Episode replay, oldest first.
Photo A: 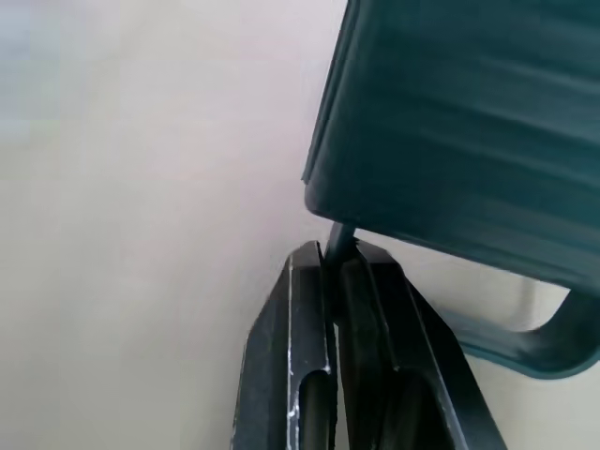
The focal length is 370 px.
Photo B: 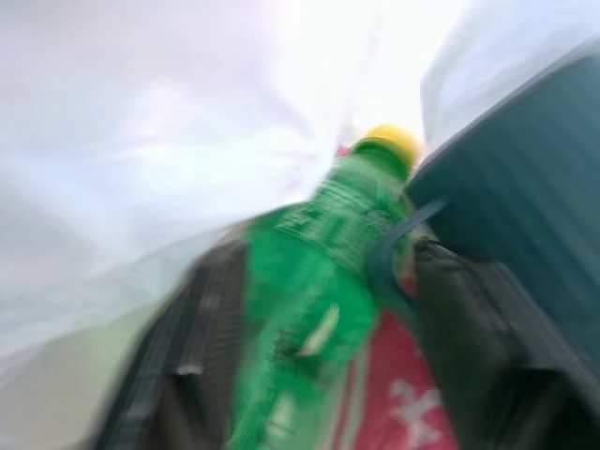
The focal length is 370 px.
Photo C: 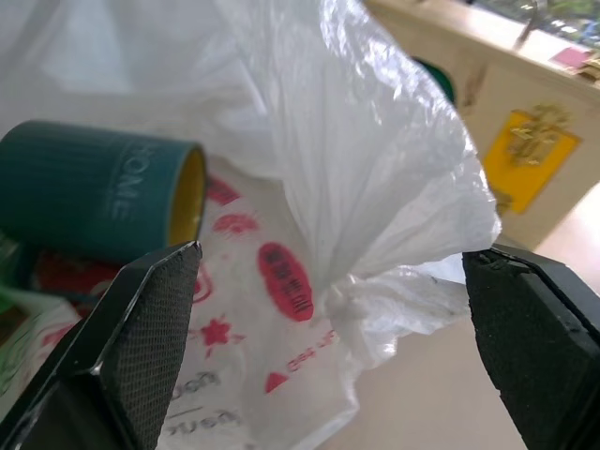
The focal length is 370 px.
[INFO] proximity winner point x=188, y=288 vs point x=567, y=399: point x=567, y=399
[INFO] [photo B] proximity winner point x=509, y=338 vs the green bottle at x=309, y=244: point x=509, y=338
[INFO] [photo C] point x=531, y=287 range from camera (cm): 7.0
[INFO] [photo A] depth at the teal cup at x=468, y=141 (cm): 5.5
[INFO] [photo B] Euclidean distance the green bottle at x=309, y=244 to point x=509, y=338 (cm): 6.4
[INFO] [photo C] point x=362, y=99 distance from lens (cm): 10.0
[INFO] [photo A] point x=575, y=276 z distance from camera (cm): 6.0
